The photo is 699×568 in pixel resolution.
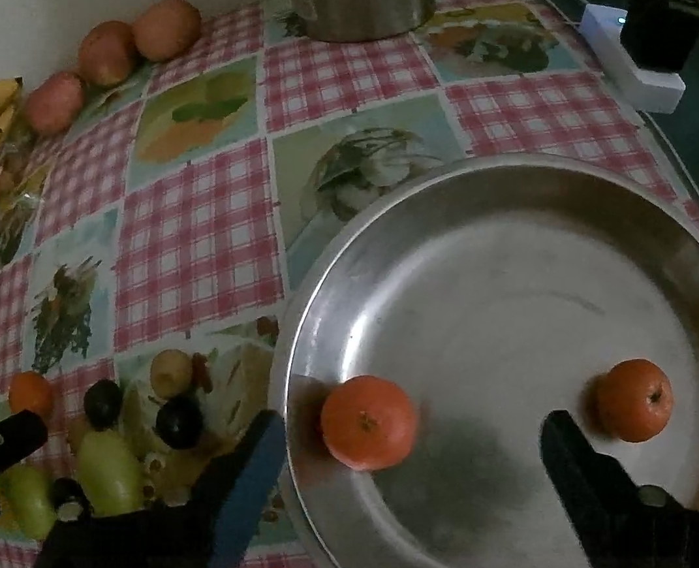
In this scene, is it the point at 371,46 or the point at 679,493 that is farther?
the point at 371,46

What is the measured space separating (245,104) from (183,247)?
0.125 metres

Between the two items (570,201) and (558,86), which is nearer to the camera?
(570,201)

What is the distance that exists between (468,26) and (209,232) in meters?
0.267

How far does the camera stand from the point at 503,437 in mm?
164

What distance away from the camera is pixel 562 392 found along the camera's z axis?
166 millimetres

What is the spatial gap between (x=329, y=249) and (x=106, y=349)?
0.170 m

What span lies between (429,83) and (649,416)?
0.248m

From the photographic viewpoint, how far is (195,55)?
13.53 inches

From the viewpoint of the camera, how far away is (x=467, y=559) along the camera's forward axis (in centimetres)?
14.4

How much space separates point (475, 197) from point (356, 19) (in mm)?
203

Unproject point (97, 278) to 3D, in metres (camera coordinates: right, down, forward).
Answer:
(-0.187, -0.007, 0.253)

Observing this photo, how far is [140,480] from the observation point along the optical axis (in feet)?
0.584

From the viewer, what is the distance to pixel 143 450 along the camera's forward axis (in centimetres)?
19.8

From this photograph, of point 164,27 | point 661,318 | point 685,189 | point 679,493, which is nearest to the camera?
point 679,493

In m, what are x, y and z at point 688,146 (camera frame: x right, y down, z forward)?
(0.241, -0.108, 0.202)

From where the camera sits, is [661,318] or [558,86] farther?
[558,86]

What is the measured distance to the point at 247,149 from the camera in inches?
10.40

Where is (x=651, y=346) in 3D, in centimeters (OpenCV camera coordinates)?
(15.3, 3.0, 16.0)

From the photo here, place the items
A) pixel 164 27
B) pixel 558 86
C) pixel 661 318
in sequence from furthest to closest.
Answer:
1. pixel 164 27
2. pixel 558 86
3. pixel 661 318

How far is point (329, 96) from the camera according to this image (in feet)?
0.881

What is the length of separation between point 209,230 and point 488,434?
7.85 inches

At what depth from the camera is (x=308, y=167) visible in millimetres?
246
